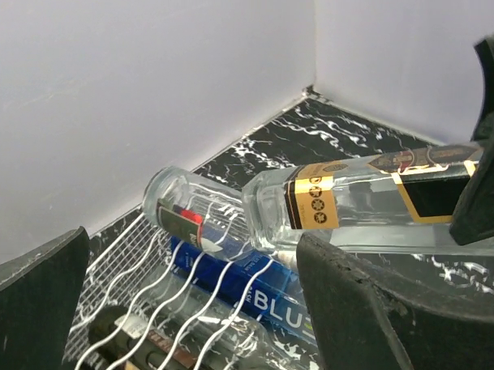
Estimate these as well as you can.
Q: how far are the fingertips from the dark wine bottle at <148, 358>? roughly 347 millimetres
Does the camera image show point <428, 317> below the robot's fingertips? yes
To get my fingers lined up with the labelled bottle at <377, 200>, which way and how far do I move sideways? 127 millimetres to the right
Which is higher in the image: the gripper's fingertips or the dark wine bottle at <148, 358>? the gripper's fingertips
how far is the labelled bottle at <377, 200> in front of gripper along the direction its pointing roughly 67 millimetres
